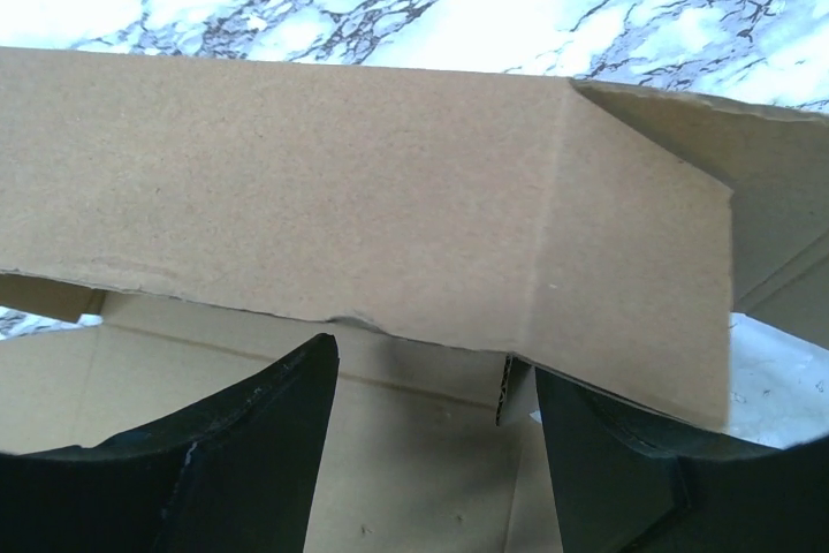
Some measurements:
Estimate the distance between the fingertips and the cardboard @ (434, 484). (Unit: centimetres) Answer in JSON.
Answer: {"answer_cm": 5.6}
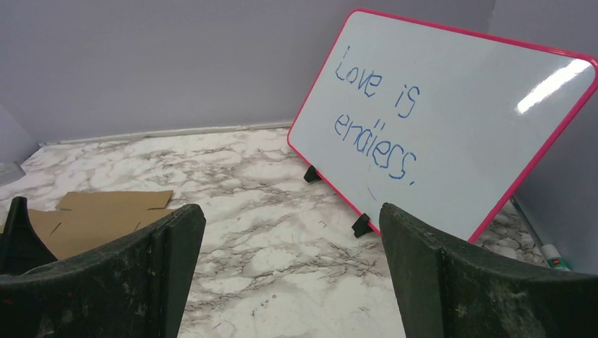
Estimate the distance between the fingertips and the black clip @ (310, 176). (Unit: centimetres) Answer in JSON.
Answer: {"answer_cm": 42.8}
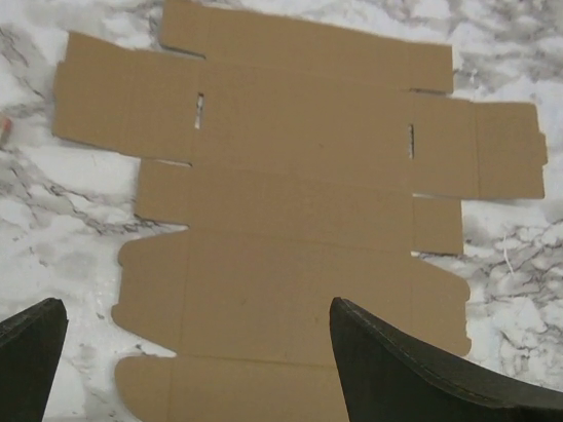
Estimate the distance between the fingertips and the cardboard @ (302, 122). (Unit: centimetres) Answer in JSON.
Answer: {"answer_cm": 25.2}
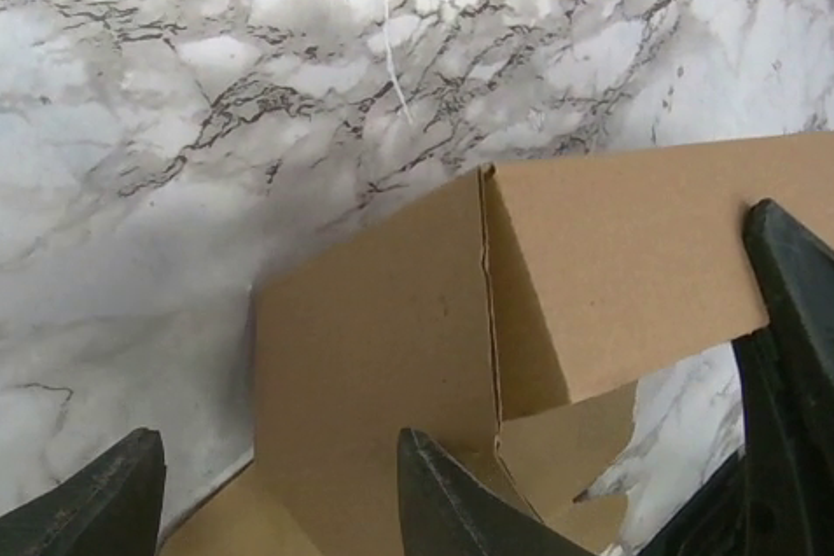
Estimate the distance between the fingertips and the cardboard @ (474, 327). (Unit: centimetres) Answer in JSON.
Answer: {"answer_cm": 4.5}
